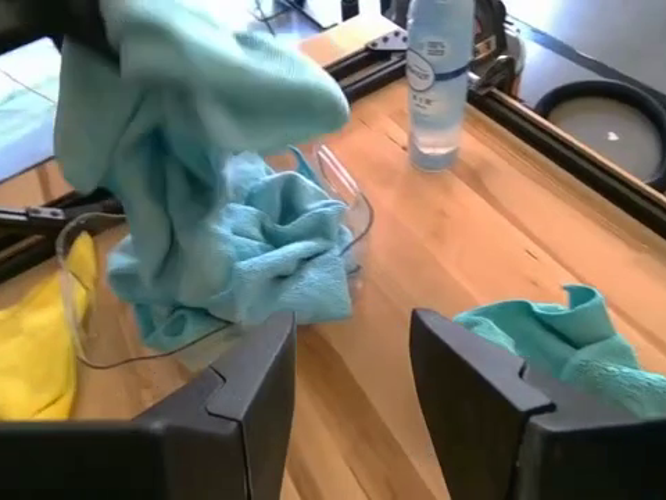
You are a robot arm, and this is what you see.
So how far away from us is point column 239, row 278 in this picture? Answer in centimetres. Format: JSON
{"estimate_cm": 32.8}
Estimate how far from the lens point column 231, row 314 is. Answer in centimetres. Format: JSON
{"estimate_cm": 34.1}
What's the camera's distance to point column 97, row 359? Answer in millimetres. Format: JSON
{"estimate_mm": 441}
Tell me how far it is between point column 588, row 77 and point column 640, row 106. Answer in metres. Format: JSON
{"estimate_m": 0.258}
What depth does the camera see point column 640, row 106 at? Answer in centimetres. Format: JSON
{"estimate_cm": 172.7}
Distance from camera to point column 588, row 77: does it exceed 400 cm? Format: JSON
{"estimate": false}
